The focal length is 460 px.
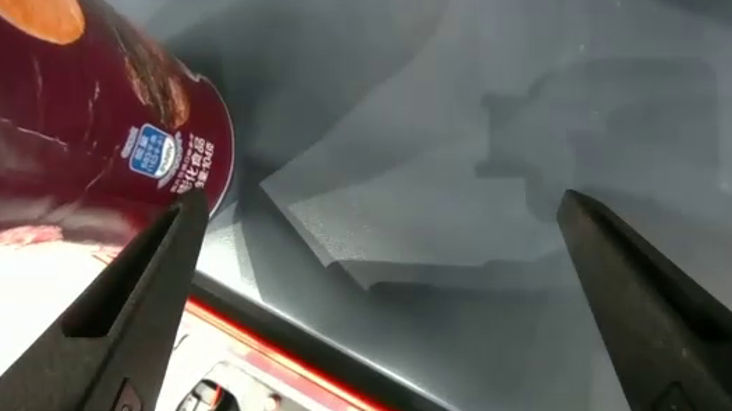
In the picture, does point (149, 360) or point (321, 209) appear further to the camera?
point (321, 209)

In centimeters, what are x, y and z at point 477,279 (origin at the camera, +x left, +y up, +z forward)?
(-3.2, -2.1, 13.2)

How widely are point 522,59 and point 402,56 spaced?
36mm

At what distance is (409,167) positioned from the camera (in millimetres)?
139

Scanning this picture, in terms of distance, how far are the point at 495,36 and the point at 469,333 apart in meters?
0.09

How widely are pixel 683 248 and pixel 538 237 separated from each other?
0.04 m

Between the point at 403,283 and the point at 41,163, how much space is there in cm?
9.3

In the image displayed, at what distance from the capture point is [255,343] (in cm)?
13.6

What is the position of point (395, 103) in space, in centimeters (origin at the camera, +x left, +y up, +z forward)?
(-0.9, 3.1, 14.3)

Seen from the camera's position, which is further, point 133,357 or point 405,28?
point 405,28

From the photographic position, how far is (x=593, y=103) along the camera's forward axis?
0.449 ft

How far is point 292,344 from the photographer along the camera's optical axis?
13.7 centimetres

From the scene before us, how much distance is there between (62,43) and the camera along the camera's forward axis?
77 millimetres

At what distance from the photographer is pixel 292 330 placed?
136 millimetres

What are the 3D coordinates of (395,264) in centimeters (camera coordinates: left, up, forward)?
(-0.8, -1.7, 13.5)

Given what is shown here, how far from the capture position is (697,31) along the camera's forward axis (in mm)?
138

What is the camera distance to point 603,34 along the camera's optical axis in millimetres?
140

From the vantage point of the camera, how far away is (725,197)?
5.11 inches

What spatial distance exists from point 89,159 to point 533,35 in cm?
12.4

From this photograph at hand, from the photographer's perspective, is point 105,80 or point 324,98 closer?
point 105,80

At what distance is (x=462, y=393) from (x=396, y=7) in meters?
0.12
